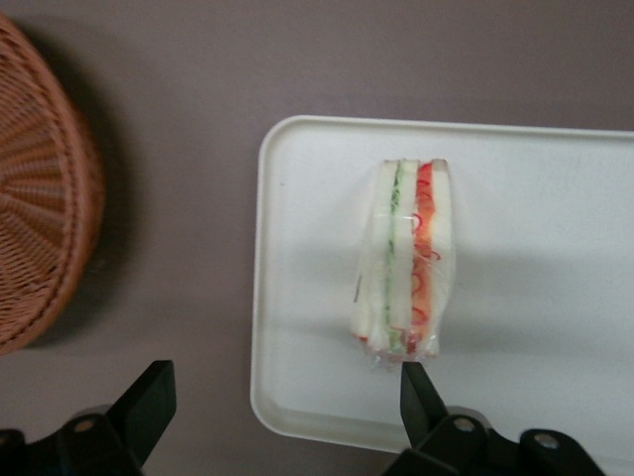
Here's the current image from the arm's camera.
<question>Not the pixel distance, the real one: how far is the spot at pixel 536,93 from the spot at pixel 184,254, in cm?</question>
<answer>29.8 cm</answer>
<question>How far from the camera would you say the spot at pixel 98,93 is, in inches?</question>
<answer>12.4 in</answer>
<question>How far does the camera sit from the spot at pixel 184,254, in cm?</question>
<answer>32.9 cm</answer>
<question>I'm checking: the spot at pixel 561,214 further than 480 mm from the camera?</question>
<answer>no</answer>
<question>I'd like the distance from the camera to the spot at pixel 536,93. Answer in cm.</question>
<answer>27.0 cm</answer>
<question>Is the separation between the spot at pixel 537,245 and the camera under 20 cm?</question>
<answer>no</answer>
